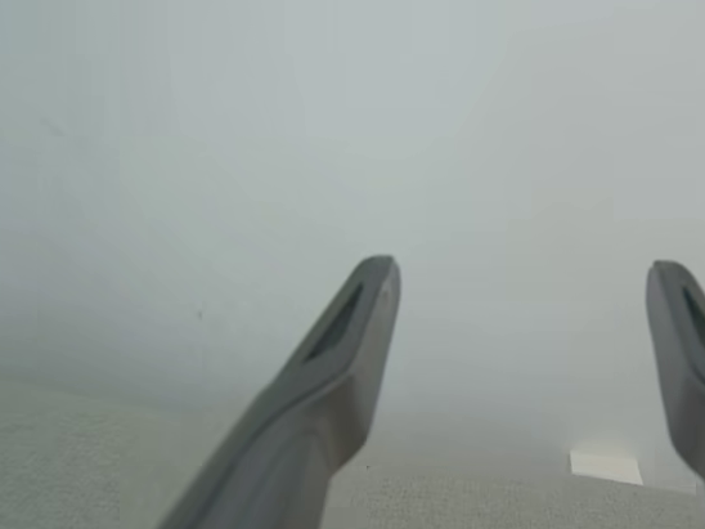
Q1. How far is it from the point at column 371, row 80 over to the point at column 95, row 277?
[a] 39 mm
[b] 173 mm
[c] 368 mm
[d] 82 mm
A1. c

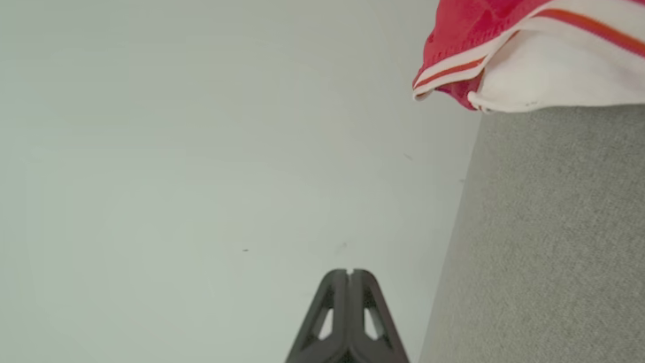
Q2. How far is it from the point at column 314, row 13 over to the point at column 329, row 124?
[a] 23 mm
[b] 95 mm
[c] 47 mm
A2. b

